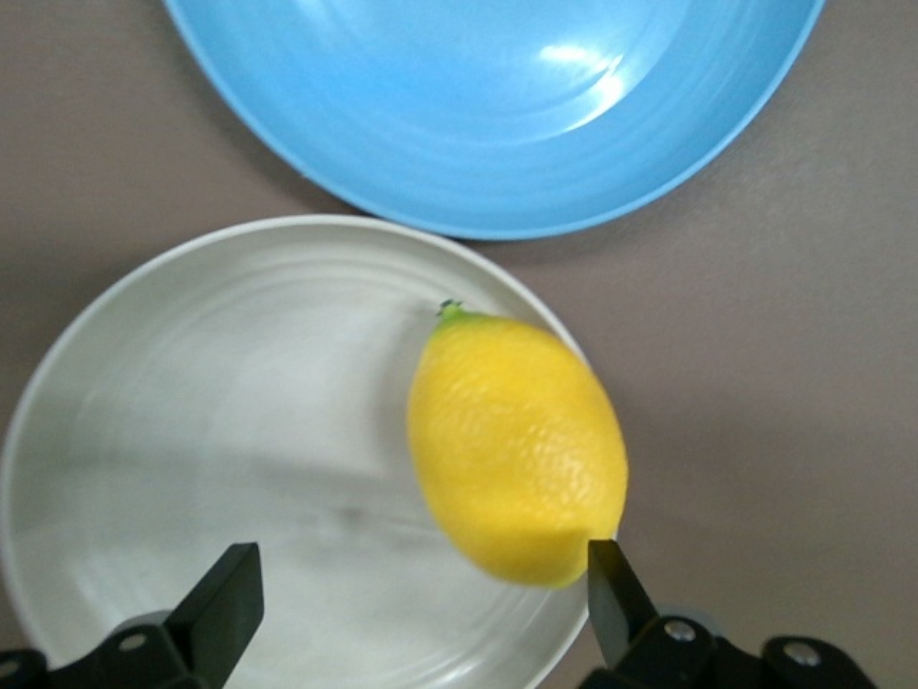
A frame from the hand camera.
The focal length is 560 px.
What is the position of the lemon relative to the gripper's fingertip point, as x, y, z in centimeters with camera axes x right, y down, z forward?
2.5, -3.5, -0.9
